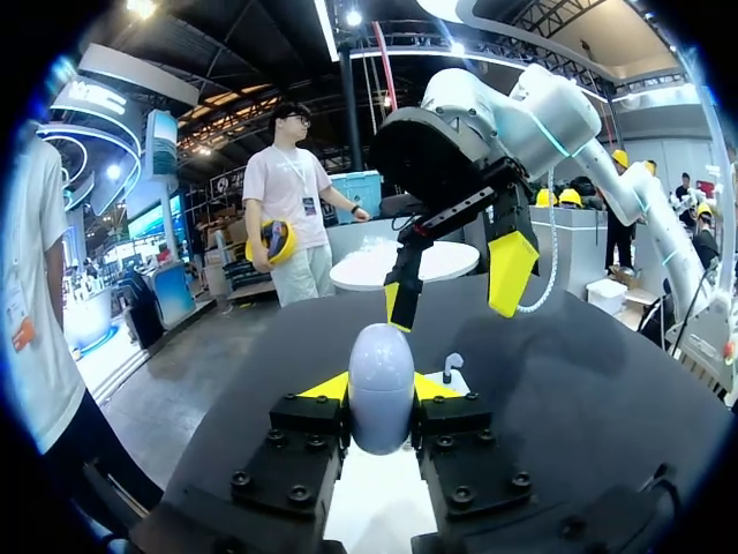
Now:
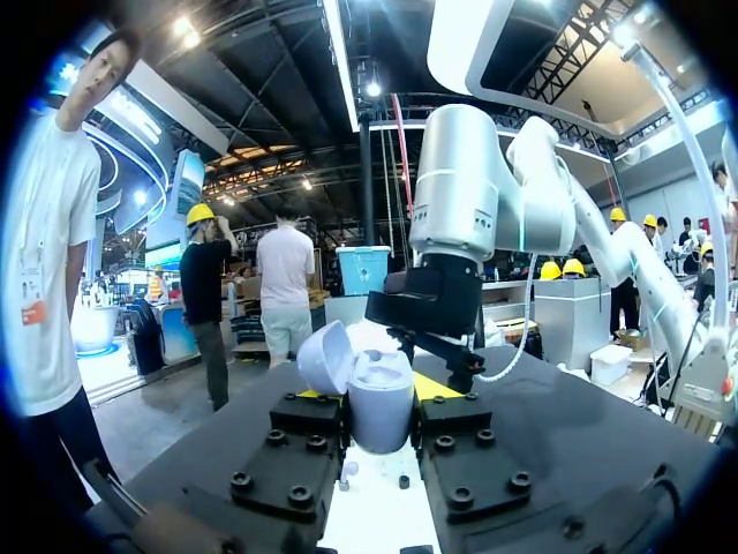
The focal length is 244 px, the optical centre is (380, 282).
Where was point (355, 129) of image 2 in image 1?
[334, 59]
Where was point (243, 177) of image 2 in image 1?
[218, 124]
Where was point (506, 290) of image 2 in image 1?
hidden
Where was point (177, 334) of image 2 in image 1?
[171, 295]
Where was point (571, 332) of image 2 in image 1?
[568, 261]
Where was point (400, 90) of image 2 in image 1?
[382, 18]
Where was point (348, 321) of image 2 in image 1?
[345, 250]
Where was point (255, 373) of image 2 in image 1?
[255, 316]
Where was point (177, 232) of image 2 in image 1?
[156, 193]
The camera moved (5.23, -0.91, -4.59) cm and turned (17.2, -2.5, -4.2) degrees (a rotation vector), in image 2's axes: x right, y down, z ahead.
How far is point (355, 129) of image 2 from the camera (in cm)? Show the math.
Match in image 1: (334, 59)
Lens distortion: too large to triangulate
Depth: about 289.6 cm
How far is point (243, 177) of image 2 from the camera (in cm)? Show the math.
Match in image 1: (218, 124)
Lens distortion: too large to triangulate
Depth: about 495.9 cm
